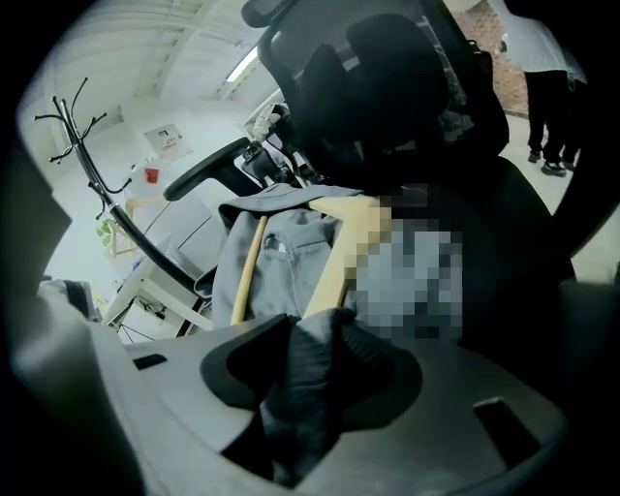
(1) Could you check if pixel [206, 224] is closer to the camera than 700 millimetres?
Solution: No.
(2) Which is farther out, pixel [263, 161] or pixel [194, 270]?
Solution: Pixel [263, 161].
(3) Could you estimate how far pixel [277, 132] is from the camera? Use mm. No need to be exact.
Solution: 1182 millimetres.
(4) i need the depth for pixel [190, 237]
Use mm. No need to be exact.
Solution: 1106 millimetres.
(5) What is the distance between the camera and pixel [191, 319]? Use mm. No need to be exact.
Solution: 794 millimetres.
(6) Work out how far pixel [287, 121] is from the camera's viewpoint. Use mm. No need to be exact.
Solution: 1082 millimetres.
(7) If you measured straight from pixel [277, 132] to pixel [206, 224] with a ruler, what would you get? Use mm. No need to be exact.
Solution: 1138 millimetres.
